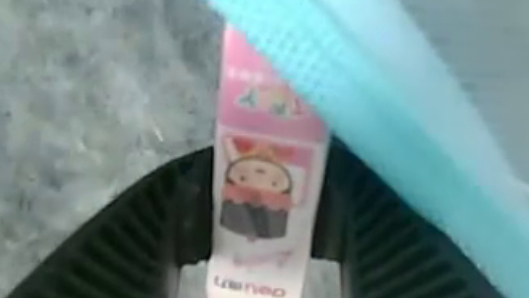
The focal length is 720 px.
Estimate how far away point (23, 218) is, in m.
0.135
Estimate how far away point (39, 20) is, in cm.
12.1
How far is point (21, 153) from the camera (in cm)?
13.0
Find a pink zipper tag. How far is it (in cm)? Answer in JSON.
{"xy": [267, 107], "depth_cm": 10.9}
